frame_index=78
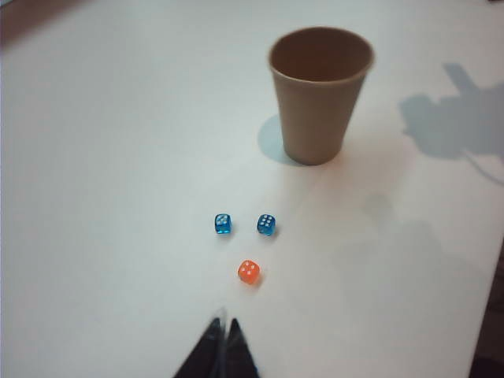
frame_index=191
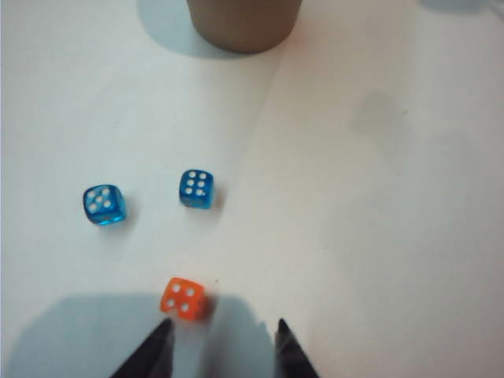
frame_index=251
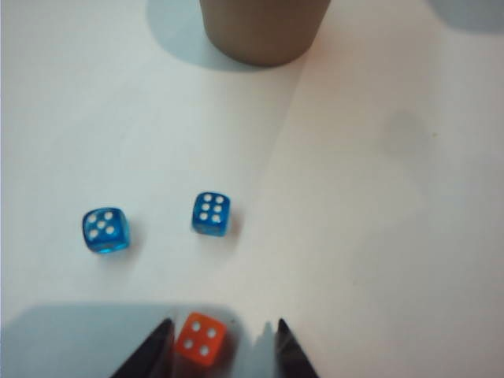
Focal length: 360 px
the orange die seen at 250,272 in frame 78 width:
1.6 cm
